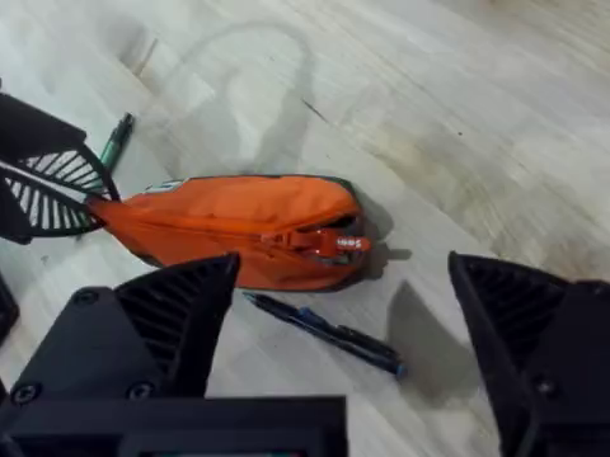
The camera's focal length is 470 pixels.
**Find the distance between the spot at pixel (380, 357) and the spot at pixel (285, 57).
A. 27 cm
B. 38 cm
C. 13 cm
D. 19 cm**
A.

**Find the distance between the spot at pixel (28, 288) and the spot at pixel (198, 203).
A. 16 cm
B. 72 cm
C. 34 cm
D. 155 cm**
C.

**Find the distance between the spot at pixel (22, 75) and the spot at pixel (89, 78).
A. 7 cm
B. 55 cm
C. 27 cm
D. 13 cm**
D.

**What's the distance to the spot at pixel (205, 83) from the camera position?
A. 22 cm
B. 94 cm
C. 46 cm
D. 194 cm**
C.

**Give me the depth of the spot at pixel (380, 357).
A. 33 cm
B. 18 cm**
A.

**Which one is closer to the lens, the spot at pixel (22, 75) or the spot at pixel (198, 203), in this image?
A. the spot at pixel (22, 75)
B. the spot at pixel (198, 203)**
B.

